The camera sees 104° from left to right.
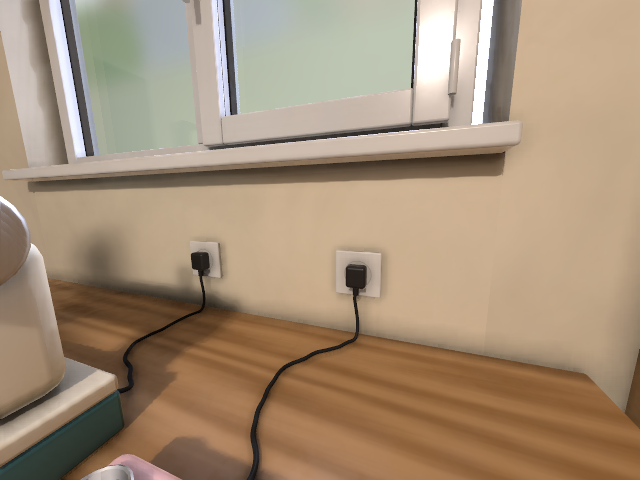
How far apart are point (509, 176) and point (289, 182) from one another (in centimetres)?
35.6

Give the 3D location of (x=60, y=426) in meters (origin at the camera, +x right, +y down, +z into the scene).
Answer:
(-0.242, 0.174, 0.232)

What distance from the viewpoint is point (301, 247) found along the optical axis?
0.496 metres

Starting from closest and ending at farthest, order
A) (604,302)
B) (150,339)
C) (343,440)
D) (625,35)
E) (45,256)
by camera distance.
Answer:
(343,440)
(625,35)
(604,302)
(150,339)
(45,256)

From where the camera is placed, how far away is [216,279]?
58.8 cm

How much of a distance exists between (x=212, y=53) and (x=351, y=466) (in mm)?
770

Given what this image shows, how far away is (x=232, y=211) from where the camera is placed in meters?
0.539

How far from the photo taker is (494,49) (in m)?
0.434

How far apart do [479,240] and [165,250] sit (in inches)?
27.05

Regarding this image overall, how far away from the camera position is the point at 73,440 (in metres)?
0.241

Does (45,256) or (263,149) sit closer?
(263,149)

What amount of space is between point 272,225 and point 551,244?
18.05 inches

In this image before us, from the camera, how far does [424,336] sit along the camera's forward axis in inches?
17.35

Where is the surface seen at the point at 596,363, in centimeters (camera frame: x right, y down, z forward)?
(40.3, 18.0, 36.1)

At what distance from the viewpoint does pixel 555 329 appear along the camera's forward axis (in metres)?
0.372

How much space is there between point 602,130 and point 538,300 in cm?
24.0

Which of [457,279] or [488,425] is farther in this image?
[457,279]

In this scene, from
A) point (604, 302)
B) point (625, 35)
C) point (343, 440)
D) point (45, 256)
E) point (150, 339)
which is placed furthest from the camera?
point (45, 256)

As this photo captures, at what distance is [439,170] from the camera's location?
38.9 centimetres

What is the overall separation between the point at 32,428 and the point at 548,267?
2.009 ft

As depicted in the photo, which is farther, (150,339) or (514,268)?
(150,339)

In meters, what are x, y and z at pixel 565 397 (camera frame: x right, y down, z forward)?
(0.319, 0.205, 0.322)

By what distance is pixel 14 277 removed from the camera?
0.699 feet
